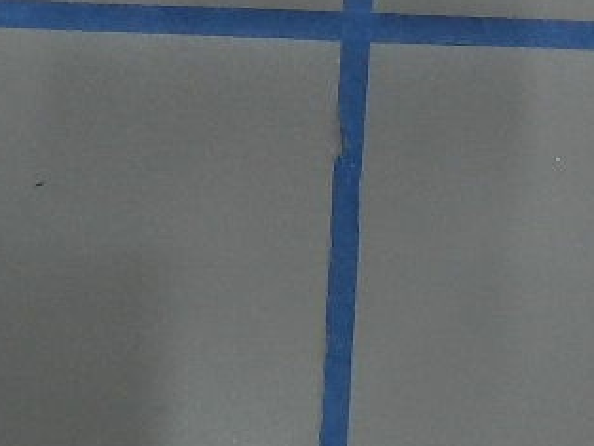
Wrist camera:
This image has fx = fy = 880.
**What distance is there between the surface at (509, 243) and the surface at (55, 207)?
A) 6 in
B) 1 in
C) 14 in
D) 3 in**
A)

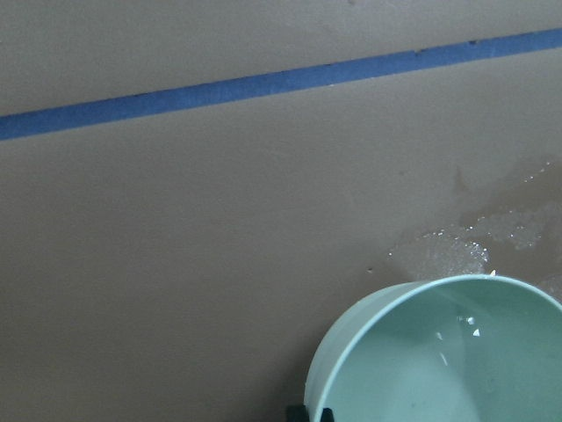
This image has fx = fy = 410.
**What distance is there between the surface at (420, 161) and the surface at (43, 197)?
A) 4 in
B) 3 in
C) 7 in
D) 11 in**
C)

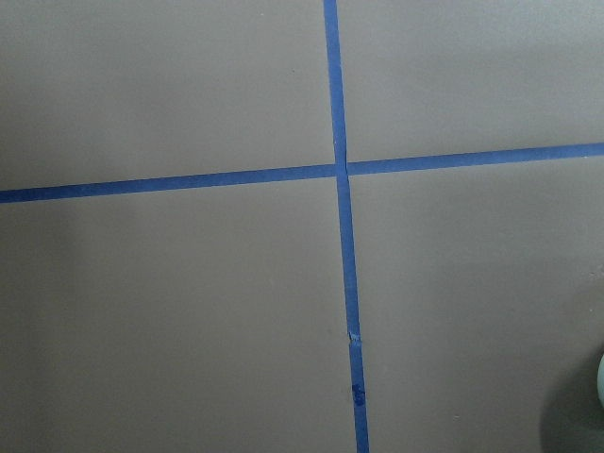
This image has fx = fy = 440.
**What distance is there between the surface at (468, 254) and the surface at (432, 366)?
A) 6 in
B) 9 in
C) 4 in**
C)

